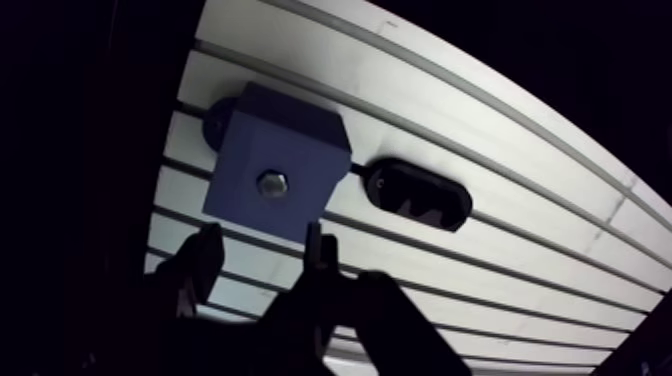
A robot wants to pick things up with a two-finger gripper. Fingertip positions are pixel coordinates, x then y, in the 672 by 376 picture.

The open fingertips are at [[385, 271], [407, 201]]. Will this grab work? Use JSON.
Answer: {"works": false, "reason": "finger_hits_object"}

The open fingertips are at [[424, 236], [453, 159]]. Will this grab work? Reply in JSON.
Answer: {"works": true}

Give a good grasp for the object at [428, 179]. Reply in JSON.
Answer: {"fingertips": [[413, 223], [436, 168]]}

